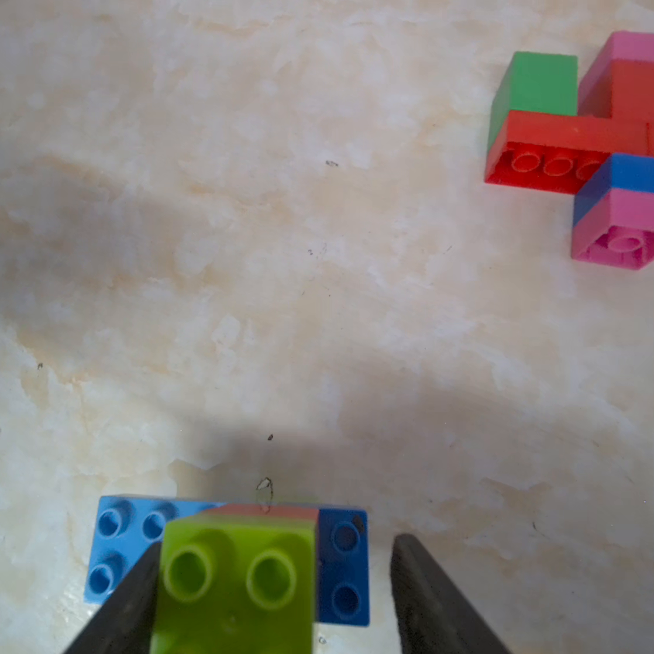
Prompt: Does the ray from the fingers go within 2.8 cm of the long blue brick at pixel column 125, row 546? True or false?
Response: False

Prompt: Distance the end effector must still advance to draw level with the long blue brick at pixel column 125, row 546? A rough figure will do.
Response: The long blue brick at pixel column 125, row 546 is 2 cm ahead.

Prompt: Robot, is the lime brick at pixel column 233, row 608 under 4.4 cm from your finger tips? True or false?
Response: True

